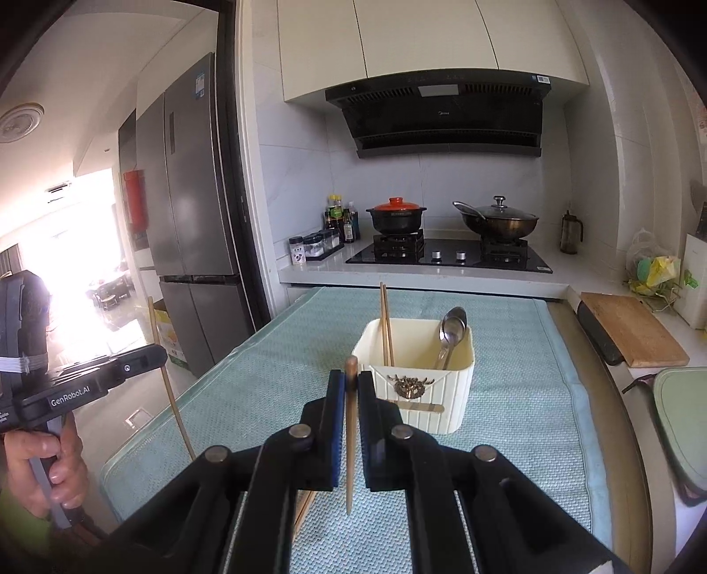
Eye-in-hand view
Not the length, the width: how wide is the red-lidded pot in cm?
20.2
Depth comparison between the red-lidded pot and the fridge: which is farther?
fridge
Could you estimate how far the black hob is from the camera in cm?
103.8
